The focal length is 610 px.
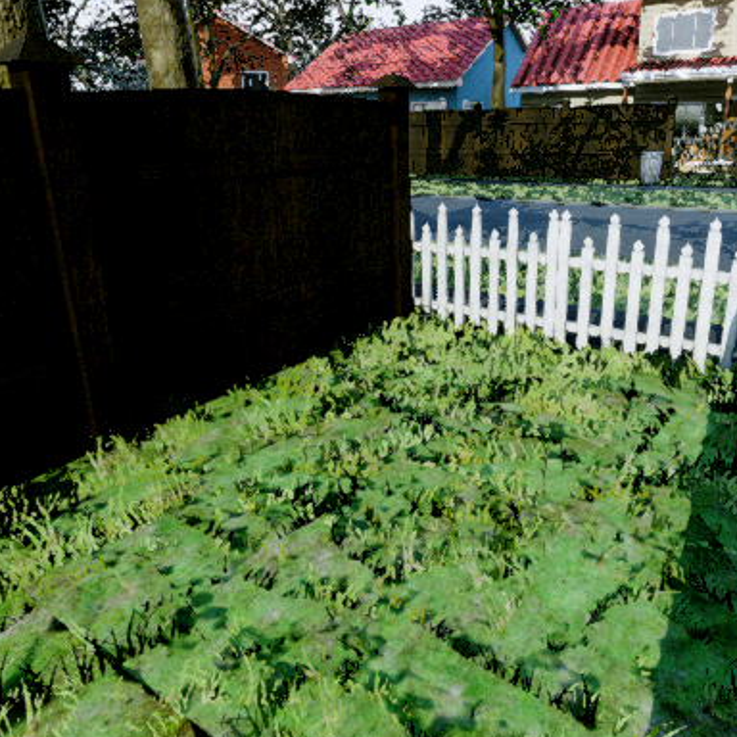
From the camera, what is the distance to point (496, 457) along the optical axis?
350 centimetres

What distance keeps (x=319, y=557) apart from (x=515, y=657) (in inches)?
37.6

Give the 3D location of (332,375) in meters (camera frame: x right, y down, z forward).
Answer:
(-0.26, 0.03, 4.84)

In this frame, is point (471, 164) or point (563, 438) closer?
point (563, 438)

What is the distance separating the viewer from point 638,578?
102 inches

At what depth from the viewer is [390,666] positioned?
226cm

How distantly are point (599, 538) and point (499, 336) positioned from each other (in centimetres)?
315

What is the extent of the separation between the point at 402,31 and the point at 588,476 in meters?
33.8

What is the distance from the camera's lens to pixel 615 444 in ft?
12.0

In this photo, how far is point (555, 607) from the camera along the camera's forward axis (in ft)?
8.08

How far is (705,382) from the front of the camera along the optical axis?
445 centimetres

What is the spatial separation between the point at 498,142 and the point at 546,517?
20.8 m

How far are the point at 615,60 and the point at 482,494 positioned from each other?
81.4 feet

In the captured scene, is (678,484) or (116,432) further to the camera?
(116,432)

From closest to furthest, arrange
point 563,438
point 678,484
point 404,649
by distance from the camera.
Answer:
point 404,649 < point 678,484 < point 563,438

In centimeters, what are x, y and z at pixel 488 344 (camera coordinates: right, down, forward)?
(108, -23, 538)

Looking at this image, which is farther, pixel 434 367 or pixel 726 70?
pixel 726 70

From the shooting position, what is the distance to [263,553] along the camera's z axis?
2.87 metres

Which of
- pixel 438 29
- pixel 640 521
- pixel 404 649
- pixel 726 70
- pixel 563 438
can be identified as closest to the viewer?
pixel 404 649

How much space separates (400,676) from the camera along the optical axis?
222 cm

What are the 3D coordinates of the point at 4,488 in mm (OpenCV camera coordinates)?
(-1855, 598, 3381)

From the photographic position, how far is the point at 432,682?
7.18ft

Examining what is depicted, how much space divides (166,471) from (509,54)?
105 feet
